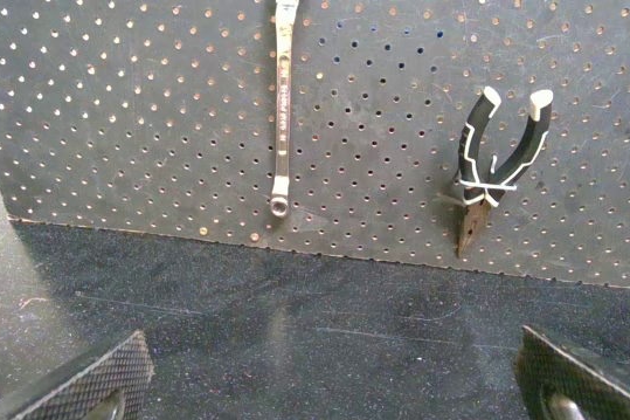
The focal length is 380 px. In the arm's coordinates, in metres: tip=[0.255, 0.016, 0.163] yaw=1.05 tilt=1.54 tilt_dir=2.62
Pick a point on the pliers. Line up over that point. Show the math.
Pliers: pixel (471, 152)
Going straight down, the gripper lands: below the picture
Error right in the picture ≈ 0.101 m
Error up in the picture ≈ 0.214 m
Picture right, in the arm's axes = (cos(yaw), sin(yaw)) = (cos(1.05), sin(1.05)) = (0.498, 0.867)
Picture up, in the arm's axes = (-sin(yaw), cos(yaw)) = (-0.867, 0.498)
Move = error right * picture right + error up * picture up = 0.101 * (0.498, 0.867) + 0.214 * (-0.867, 0.498) = (-0.135, 0.194) m
New position = tip + move = (0.255, 0.016) + (-0.135, 0.194) = (0.120, 0.210) m
Distance to move = sqrt((-0.135)^2 + 0.194^2) = 0.236 m
Already lined up (within 0.02 m)? 0.236 >= 0.02, so no
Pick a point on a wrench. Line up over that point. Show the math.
Wrench: pixel (284, 105)
Going straight down, the gripper lands: below the picture
Error right in the picture ≈ -0.049 m
Error up in the picture ≈ 0.248 m
Picture right, in the arm's axes = (cos(yaw), sin(yaw)) = (cos(1.05), sin(1.05)) = (0.498, 0.867)
Picture up, in the arm's axes = (-sin(yaw), cos(yaw)) = (-0.867, 0.498)
Move = error right * picture right + error up * picture up = -0.049 * (0.498, 0.867) + 0.248 * (-0.867, 0.498) = (-0.239, 0.081) m
New position = tip + move = (0.255, 0.016) + (-0.239, 0.081) = (0.016, 0.097) m
Distance to move = sqrt((-0.239)^2 + 0.081^2) = 0.252 m
Already lined up (within 0.02 m)? 0.252 >= 0.02, so no
